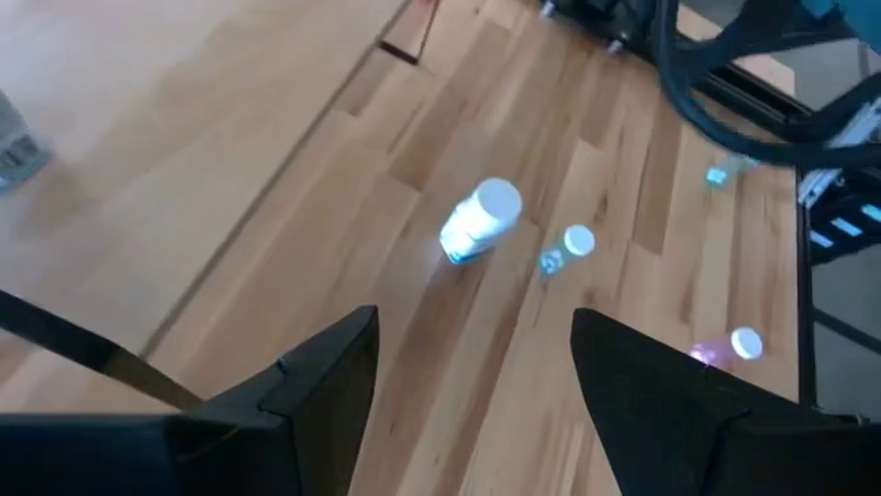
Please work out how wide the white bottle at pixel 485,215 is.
approximately 4.4 centimeters

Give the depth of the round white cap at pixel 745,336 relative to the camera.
approximately 39.5 centimeters

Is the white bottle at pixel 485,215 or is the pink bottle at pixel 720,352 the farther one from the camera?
the pink bottle

